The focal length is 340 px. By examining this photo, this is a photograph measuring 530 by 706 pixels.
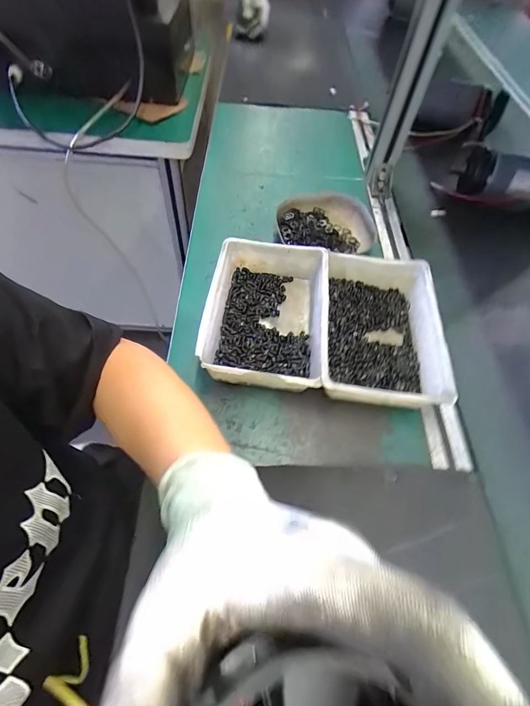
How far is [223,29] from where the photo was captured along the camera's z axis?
39.60 inches

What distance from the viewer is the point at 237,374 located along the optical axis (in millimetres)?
362

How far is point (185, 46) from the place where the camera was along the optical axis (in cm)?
82.8

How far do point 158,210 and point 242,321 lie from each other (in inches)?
20.66

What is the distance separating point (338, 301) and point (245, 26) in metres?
1.080

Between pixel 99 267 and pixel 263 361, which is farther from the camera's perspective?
pixel 99 267

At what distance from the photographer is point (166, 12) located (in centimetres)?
65.1

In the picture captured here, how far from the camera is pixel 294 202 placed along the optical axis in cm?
55.4

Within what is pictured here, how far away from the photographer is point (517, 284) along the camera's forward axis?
0.498 metres

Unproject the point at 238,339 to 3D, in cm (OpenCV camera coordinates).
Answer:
(-3.3, -1.7, 42.6)

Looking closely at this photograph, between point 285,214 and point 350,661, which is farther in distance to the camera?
point 285,214

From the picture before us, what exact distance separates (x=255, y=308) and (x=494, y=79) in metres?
1.147

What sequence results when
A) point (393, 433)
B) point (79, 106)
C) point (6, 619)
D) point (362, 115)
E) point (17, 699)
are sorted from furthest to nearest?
point (362, 115) → point (79, 106) → point (393, 433) → point (6, 619) → point (17, 699)

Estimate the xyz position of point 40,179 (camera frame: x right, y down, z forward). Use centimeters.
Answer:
(-47.3, -36.5, 71.8)

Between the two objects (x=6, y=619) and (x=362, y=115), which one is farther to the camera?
(x=362, y=115)

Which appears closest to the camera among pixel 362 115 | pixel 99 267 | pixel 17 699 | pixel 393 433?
pixel 17 699

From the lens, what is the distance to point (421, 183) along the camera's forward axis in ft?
2.084

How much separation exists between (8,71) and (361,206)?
711 mm

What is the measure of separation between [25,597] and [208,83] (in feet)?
3.409

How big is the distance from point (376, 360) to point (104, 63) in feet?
2.946

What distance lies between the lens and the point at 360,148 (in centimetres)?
71.5

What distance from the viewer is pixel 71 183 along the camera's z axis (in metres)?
0.707

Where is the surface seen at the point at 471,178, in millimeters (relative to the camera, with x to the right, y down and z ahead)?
(346, -294, 574)
